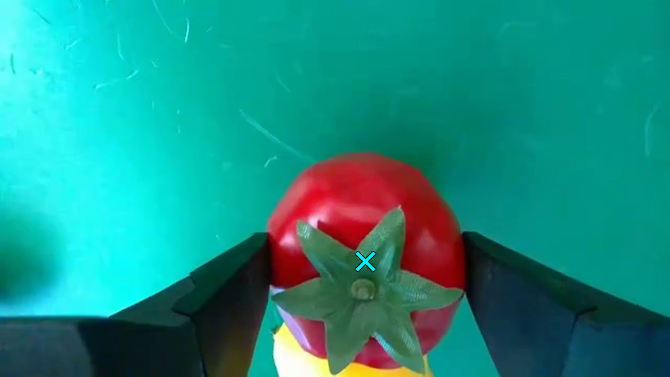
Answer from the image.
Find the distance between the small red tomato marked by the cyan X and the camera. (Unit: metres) about 0.083 metres
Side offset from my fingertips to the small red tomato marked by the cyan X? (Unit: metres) left by 0.003 metres
